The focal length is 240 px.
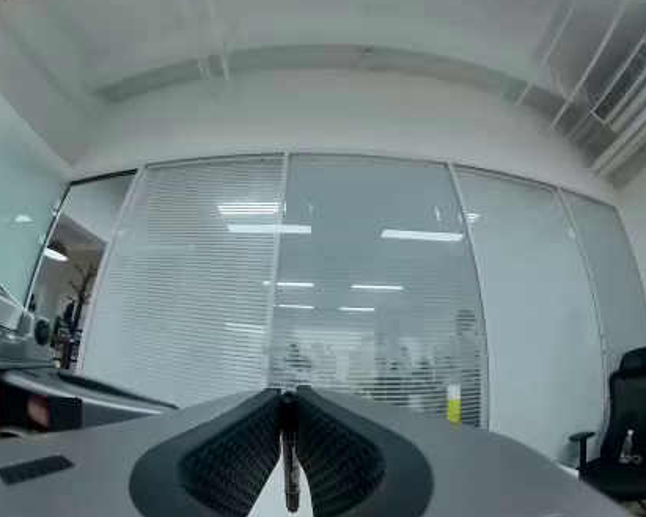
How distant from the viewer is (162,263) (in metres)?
1.13

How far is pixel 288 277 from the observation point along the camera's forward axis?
113.2cm

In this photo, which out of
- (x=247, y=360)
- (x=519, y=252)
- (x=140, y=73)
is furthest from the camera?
(x=140, y=73)

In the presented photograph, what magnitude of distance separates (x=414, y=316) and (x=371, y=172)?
0.88 meters

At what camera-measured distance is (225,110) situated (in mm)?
1579

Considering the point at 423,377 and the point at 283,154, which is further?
the point at 283,154

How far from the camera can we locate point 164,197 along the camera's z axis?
4.269 feet

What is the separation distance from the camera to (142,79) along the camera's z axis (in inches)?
62.12

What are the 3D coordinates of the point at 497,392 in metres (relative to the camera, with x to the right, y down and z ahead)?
(0.862, 0.632, 0.930)

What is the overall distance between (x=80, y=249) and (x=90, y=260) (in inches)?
12.40

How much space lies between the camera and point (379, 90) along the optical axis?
1741mm

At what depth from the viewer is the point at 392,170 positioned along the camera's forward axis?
4.661 feet

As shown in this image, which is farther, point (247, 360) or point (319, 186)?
point (319, 186)

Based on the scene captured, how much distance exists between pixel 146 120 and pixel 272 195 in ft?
4.85

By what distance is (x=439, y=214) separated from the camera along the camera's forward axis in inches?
51.50

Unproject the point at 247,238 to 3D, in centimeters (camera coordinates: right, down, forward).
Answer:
(-39.6, -11.0, 120.6)

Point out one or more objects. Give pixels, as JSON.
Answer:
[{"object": "thin dark marker", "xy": [288, 472]}]

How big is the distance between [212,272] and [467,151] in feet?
6.08
